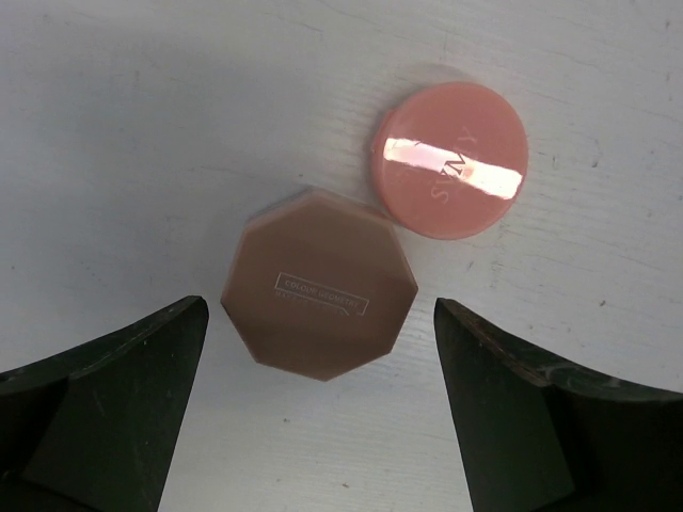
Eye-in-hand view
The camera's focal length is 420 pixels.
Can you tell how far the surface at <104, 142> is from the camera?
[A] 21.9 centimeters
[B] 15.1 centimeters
B

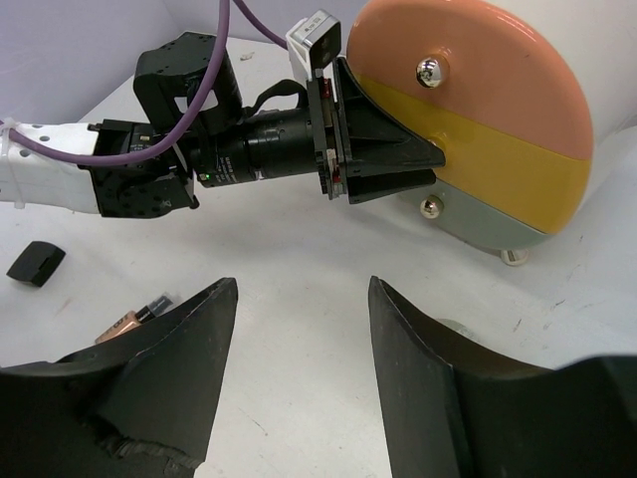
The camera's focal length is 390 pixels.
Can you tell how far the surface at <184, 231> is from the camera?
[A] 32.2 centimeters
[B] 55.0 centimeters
B

